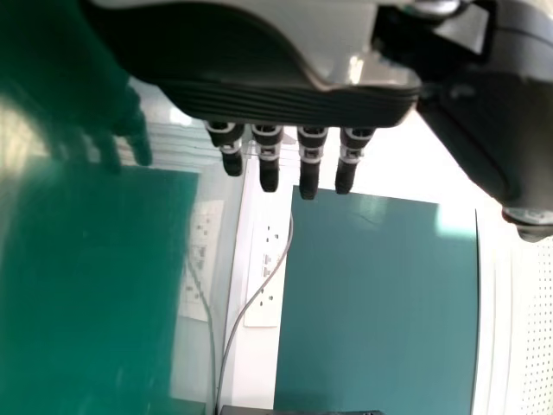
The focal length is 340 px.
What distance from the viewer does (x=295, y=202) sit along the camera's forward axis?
67.0 cm
